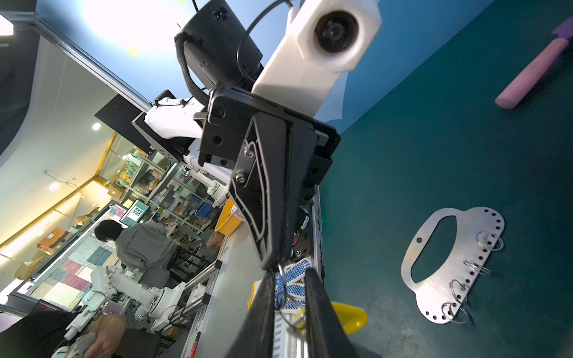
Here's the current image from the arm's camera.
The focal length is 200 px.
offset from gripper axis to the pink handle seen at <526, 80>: 35.3 centimetres right, then 5.7 centimetres up
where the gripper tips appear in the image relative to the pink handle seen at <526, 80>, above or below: below
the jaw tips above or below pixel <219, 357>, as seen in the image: above
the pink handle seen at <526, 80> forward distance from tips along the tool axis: 24.9 centimetres
